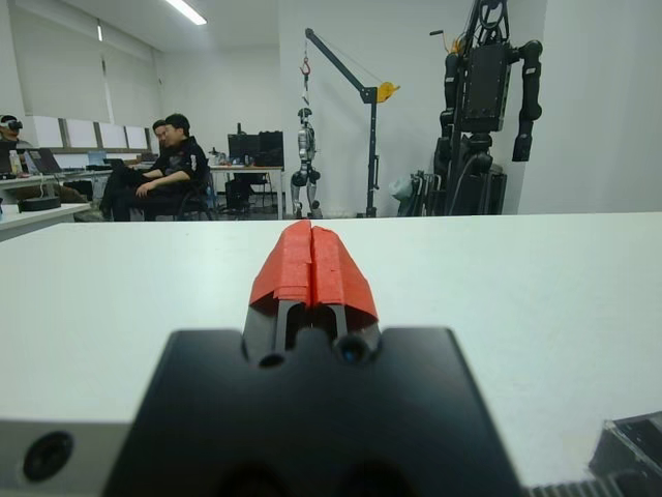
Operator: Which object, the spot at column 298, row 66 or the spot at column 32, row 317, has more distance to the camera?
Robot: That would be the spot at column 298, row 66.
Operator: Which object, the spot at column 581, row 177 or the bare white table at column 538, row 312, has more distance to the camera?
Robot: That would be the spot at column 581, row 177.
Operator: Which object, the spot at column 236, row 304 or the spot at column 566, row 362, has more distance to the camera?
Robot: That would be the spot at column 236, row 304.
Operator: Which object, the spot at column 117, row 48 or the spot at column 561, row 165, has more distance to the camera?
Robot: That would be the spot at column 117, row 48.
